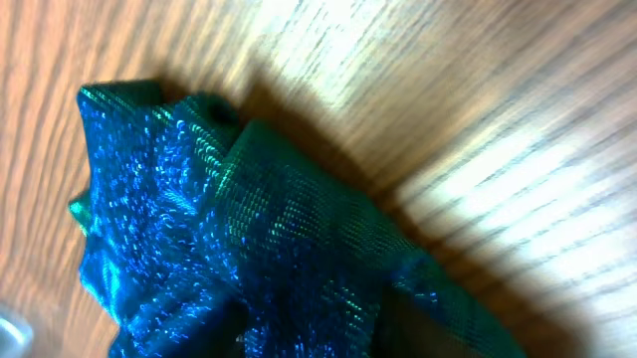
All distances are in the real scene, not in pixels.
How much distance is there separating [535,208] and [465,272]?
0.03m

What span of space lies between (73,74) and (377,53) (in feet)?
0.39

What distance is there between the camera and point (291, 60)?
3.88 inches

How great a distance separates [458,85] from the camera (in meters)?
0.09

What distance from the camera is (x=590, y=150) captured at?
3.41 inches

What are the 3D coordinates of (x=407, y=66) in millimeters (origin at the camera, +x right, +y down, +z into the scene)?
(26, -32, 91)

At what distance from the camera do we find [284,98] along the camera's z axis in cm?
10.6

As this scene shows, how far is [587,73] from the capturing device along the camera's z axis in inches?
3.15

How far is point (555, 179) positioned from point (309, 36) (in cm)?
8.3

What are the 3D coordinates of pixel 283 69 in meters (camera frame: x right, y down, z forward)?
(-0.010, -0.034, 0.101)

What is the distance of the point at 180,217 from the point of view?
10.2 cm

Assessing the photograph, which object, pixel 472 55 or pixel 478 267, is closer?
pixel 472 55

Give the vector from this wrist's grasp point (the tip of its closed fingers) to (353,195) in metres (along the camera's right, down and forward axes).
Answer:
(0.013, -0.029, 0.012)

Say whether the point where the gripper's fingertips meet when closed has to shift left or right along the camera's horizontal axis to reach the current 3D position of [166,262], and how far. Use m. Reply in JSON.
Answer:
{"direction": "left", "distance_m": 0.050}

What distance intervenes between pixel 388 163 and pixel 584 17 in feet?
0.20

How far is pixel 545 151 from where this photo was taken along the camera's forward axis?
9.0 cm

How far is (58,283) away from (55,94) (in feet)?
0.51

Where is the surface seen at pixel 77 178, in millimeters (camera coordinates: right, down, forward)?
(-118, 0, 159)

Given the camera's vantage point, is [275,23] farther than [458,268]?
No

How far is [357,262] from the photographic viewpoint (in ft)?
0.32

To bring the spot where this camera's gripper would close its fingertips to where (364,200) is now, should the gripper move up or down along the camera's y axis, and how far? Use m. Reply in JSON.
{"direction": "up", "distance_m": 0.027}

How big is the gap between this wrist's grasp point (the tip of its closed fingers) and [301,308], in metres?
0.005

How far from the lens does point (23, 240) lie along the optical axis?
206 mm

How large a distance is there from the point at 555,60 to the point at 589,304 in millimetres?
85

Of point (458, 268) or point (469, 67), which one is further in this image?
point (458, 268)
